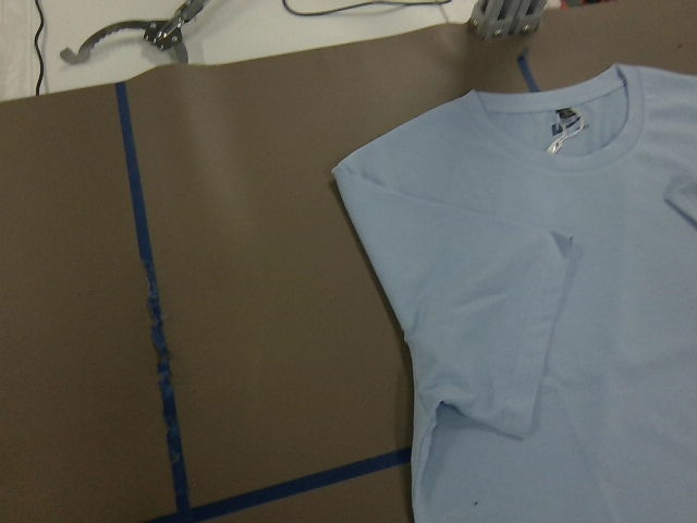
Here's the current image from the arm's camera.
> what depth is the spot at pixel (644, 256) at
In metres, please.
around 0.443 metres
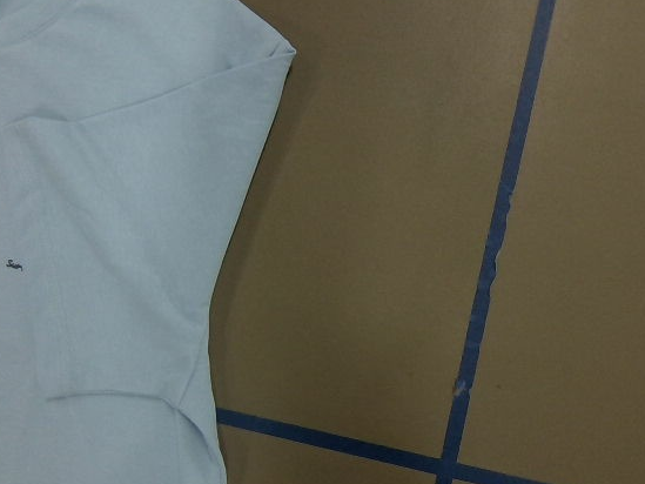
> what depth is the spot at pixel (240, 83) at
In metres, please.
around 0.353 metres
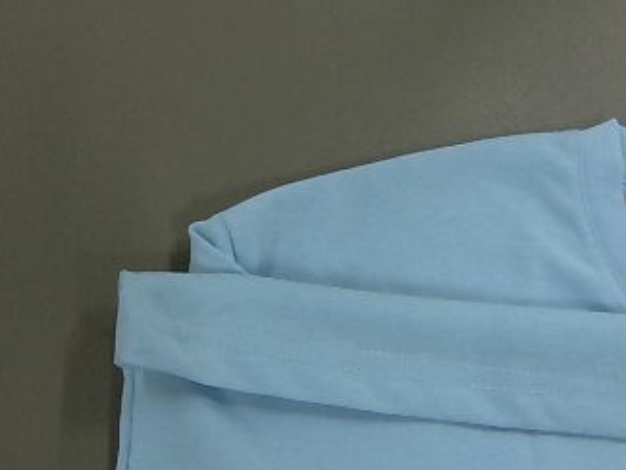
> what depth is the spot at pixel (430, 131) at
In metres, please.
around 0.337 metres
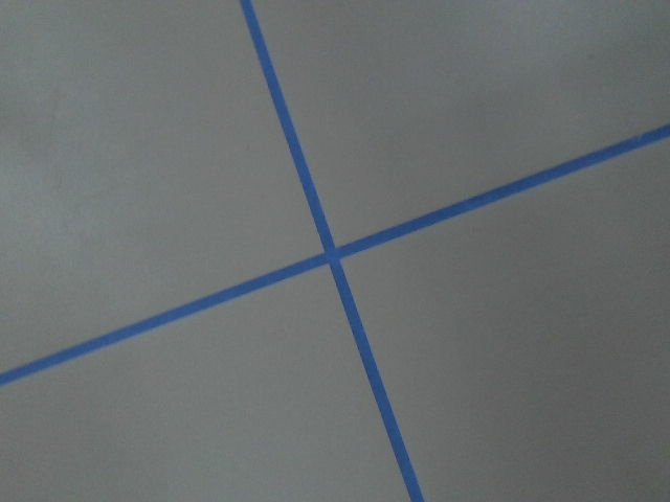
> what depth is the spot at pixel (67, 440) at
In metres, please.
around 0.419 metres
